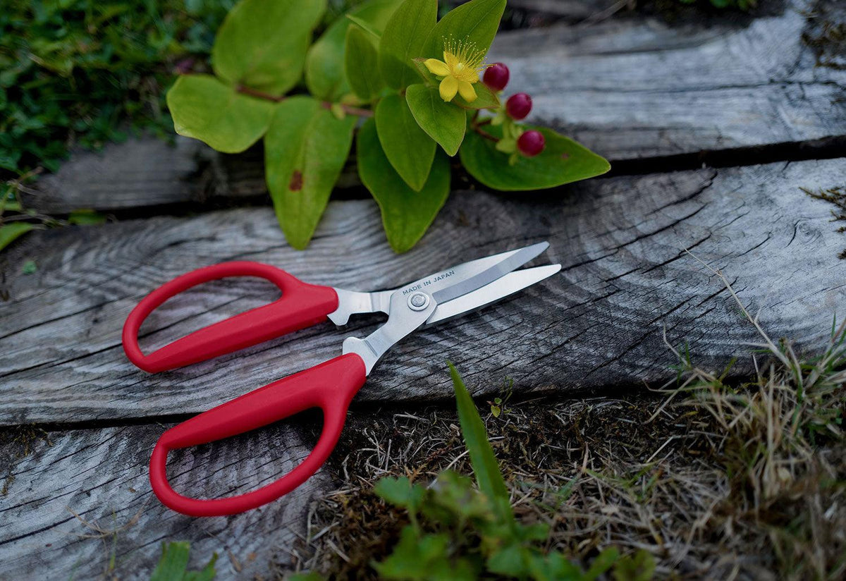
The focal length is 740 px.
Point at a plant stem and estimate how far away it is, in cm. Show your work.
Position in the image: (280, 98)
Endpoints: (235, 89), (372, 113)
Size in pixels = sqrt((372 - 235)**2 + (113 - 89)**2) = 139 px
Actual size ~ 6.5 cm
Depth = focal length * actual size / size in pixels = 740 * 6.5 / 139 = 34.6 cm
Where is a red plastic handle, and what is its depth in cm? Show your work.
Position in the image: (258, 414)
Endpoints: (156, 494), (364, 372)
Size in pixels = sqrt((364 - 156)**2 + (494 - 372)**2) = 241 px
Actual size ~ 8.9 cm
Depth = focal length * actual size / size in pixels = 740 * 8.9 / 241 = 27.3 cm
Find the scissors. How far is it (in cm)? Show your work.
Position in the image: (319, 377)
Endpoints: (153, 452), (546, 242)
Size in pixels = sqrt((546 - 153)**2 + (452 - 242)**2) = 446 px
Actual size ~ 17.6 cm
Depth = focal length * actual size / size in pixels = 740 * 17.6 / 446 = 29.2 cm
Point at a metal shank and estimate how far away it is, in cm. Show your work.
Position in the image: (390, 327)
Endpoints: (359, 356), (427, 294)
Size in pixels = sqrt((427 - 359)**2 + (356 - 294)**2) = 92 px
Actual size ~ 3.6 cm
Depth = focal length * actual size / size in pixels = 740 * 3.6 / 92 = 29.0 cm
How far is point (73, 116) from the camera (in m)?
0.357
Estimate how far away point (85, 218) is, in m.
0.350
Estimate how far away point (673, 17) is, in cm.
37.7
